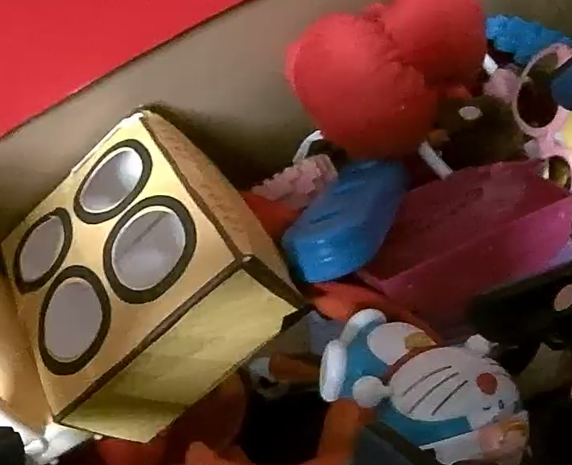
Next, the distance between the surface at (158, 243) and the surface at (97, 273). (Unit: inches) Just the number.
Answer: 1.1
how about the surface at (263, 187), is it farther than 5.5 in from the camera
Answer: yes
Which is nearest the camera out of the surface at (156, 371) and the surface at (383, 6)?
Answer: surface at (156, 371)
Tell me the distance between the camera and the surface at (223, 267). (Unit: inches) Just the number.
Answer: 8.1
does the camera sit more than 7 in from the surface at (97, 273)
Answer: yes
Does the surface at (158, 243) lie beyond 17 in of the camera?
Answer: no
